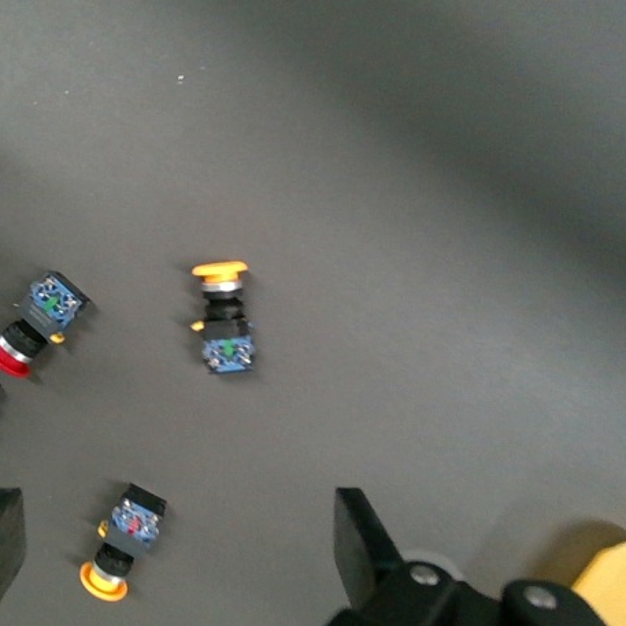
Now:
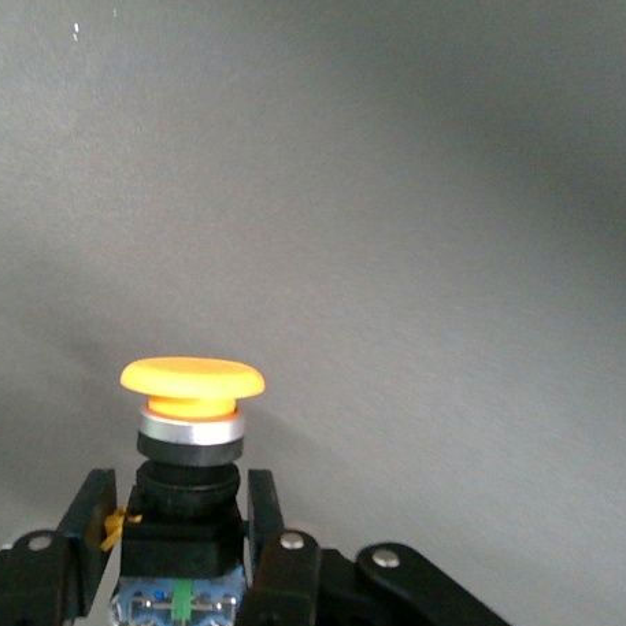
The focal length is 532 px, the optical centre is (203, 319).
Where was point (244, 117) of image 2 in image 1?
[275, 126]
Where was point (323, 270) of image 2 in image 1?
[320, 213]
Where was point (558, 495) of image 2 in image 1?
[452, 338]
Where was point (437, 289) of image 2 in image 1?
[385, 223]
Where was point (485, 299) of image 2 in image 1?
[412, 228]
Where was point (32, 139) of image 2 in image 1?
[157, 142]
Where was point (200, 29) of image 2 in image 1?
[250, 76]
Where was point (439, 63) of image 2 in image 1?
[388, 91]
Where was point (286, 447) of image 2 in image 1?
[299, 311]
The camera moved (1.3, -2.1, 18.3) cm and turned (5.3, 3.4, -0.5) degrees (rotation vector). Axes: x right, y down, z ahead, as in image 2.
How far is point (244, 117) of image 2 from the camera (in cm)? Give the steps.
Same point in image 1: (275, 126)
Lens distortion: small
Without the rotation = (275, 126) rotated by (-5.3, -3.4, 0.5) degrees = (243, 182)
Shift in y = 182 − 117 = 65 px
Pixels from centre = 182 − 319 = -137 px
Depth = (focal length × move down − pixels from centre × move ahead) / shift = (532 × (-2.1) − (-137) × 18.3) / 65 = (-1117.2 − (-2507.1)) / 65 = 1389.9 / 65 = 21.4 cm
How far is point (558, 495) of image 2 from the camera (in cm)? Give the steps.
Same point in image 1: (452, 338)
Lens distortion: small
Without the rotation = (452, 338) rotated by (-5.3, -3.4, 0.5) degrees = (416, 388)
Shift in x = 416 − 558 = -142 px
Pixels from centre = 416 − 203 = 213 px
Depth = (focal length × move right − pixels from centre × move ahead) / shift = (532 × 1.3 − 213 × 18.3) / (-142) = (691.6 − 3897.9) / (-142) = -3206.3 / (-142) = 22.6 cm
